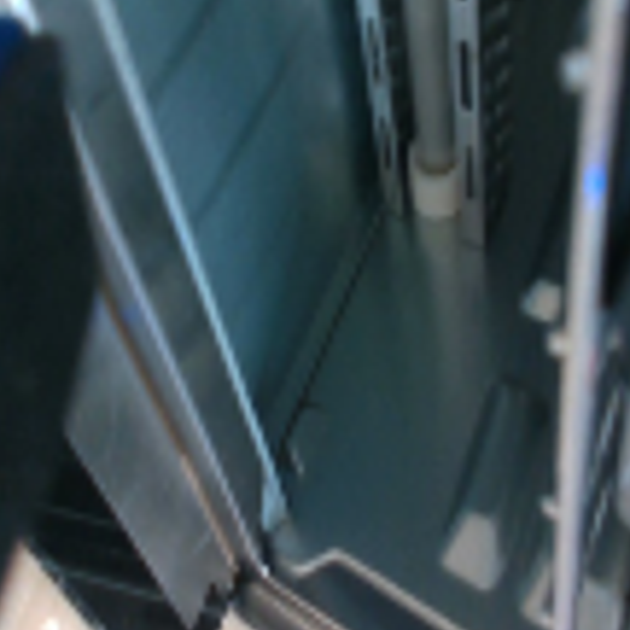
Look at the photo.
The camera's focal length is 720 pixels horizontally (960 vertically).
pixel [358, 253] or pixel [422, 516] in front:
pixel [422, 516]
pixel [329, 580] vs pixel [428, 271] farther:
pixel [428, 271]
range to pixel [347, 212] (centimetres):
20
